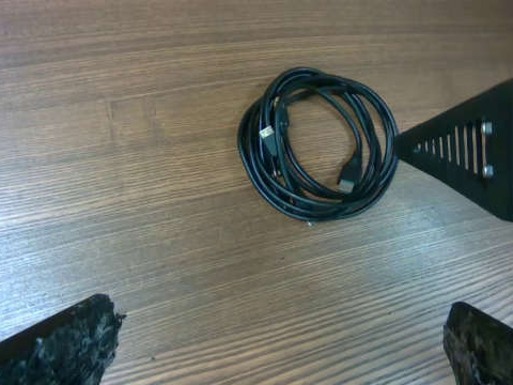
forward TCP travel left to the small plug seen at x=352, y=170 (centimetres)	24.8
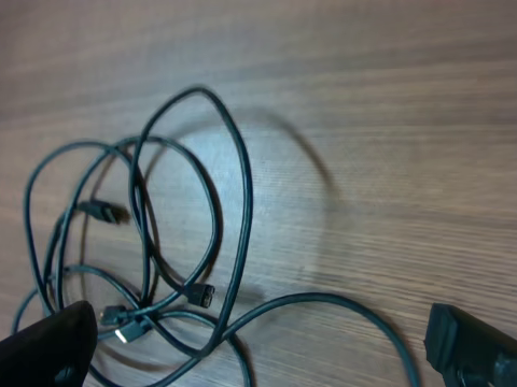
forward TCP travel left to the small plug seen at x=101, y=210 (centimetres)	19.9
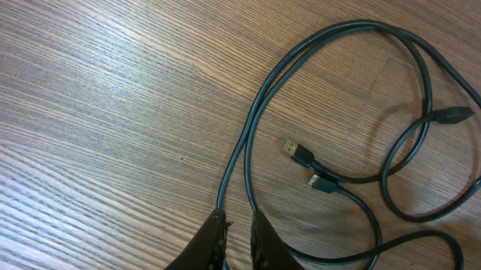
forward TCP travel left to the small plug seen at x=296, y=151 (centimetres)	13.0
